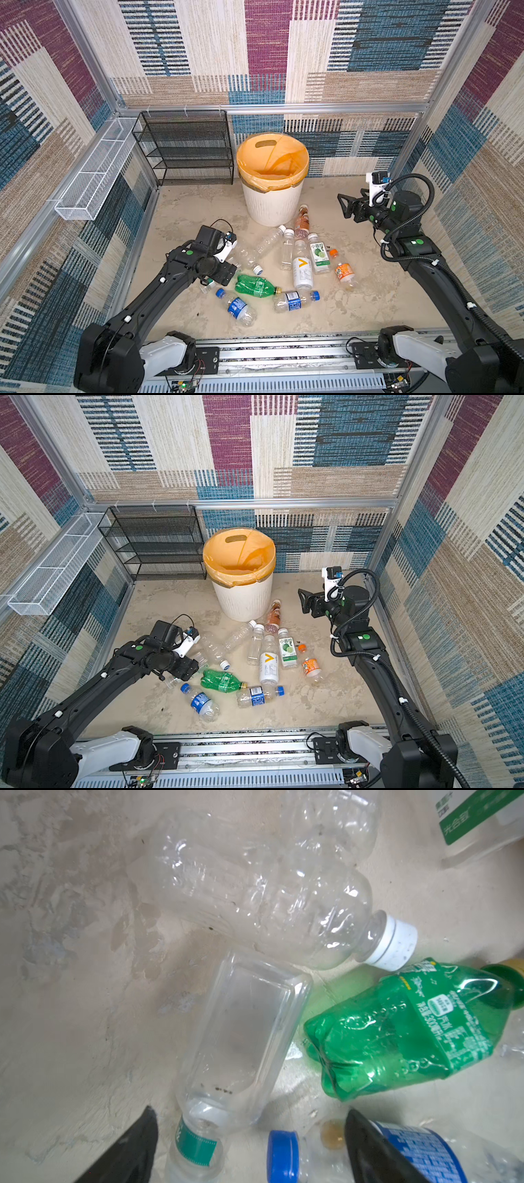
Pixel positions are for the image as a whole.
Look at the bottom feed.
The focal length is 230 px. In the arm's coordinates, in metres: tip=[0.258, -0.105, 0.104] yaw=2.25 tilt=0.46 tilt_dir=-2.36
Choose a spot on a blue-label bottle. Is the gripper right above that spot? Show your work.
Blue-label bottle: pixel (433, 1160)
Spot straight below the gripper: (251, 1083)
Gap right in the image ≈ 0.107 m
Gap up in the image ≈ -0.045 m
Image right, in the arm's axes = (cos(yaw), sin(yaw)) = (cos(2.25), sin(2.25)) = (-0.628, 0.778)
Image up, in the arm's axes = (-sin(yaw), cos(yaw)) = (-0.778, -0.628)
Move = gap right × image right + gap up × image up = 0.107 × (-0.628, 0.778) + (-0.045) × (-0.778, -0.628) = (-0.032, 0.112) m
New position = tip + move = (0.258, -0.105) + (-0.032, 0.112) = (0.226, 0.007) m
Length of the move = √((-0.032)² + 0.112²) = 0.116 m
Lined up (within 0.02 m)? 0.116 ≥ 0.02, so no
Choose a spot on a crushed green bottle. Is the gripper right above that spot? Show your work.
Crushed green bottle: pixel (408, 1024)
Spot straight below the gripper: (251, 1083)
Gap right in the image ≈ 0.099 m
Gap up in the image ≈ 0.028 m
Image right, in the arm's axes = (cos(yaw), sin(yaw)) = (cos(2.25), sin(2.25)) = (-0.628, 0.778)
Image up, in the arm's axes = (-sin(yaw), cos(yaw)) = (-0.778, -0.628)
Move = gap right × image right + gap up × image up = 0.099 × (-0.628, 0.778) + 0.028 × (-0.778, -0.628) = (-0.084, 0.059) m
New position = tip + move = (0.258, -0.105) + (-0.084, 0.059) = (0.174, -0.046) m
Length of the move = √((-0.084)² + 0.059²) = 0.103 m
Lined up (within 0.02 m)? 0.103 ≥ 0.02, so no
